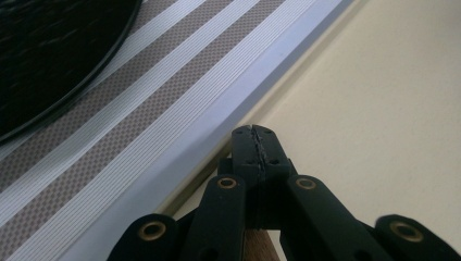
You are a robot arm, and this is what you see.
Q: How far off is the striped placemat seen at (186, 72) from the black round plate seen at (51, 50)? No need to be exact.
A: Roughly 6 cm.
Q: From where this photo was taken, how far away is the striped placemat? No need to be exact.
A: Roughly 13 cm.
